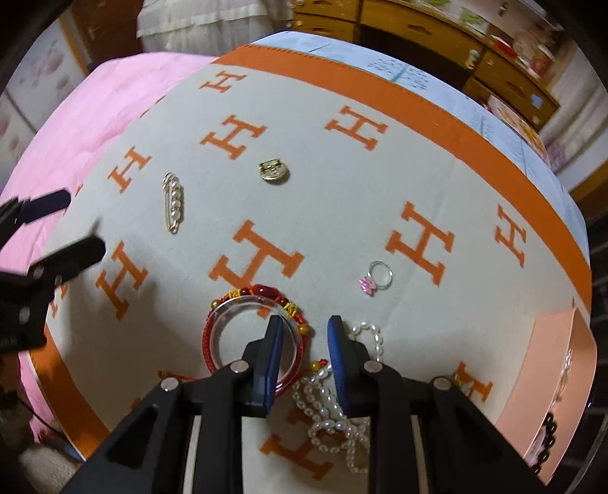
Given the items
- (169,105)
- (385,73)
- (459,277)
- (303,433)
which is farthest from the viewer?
(385,73)

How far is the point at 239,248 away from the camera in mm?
142

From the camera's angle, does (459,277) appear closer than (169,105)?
Yes

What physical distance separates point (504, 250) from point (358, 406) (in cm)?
18.2

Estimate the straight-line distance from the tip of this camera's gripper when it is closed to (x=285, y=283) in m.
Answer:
0.03

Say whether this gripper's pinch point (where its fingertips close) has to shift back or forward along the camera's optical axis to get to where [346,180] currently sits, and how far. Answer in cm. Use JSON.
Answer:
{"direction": "forward", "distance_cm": 2.8}

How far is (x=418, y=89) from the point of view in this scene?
207mm

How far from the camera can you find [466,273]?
139 millimetres

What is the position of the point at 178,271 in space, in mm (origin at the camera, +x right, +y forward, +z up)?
(-83, 137, -7)

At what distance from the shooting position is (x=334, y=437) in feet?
0.36

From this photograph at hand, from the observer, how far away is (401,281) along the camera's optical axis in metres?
0.14

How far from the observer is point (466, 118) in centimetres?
19.7

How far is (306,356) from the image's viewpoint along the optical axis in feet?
0.41

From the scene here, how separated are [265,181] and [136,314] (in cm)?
13.2

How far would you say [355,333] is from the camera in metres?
0.13

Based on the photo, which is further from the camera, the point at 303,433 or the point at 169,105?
the point at 169,105

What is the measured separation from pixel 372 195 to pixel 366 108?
0.11 meters

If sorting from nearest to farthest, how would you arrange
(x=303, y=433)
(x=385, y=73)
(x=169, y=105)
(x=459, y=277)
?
1. (x=303, y=433)
2. (x=459, y=277)
3. (x=169, y=105)
4. (x=385, y=73)

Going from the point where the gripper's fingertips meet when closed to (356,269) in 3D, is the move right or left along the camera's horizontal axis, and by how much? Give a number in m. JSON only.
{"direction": "right", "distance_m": 0.030}

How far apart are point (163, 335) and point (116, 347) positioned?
0.05 metres

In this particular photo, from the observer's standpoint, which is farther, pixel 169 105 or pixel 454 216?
pixel 169 105

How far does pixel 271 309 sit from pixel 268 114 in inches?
6.67

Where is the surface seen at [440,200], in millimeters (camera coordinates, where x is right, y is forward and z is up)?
(106, 155, 48)

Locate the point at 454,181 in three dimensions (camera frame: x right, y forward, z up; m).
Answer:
(0.129, 0.162, 0.069)

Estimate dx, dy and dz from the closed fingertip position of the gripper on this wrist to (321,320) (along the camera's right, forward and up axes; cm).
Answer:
(0.9, 0.1, 0.3)

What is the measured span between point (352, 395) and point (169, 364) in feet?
0.38

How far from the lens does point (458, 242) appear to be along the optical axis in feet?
0.48
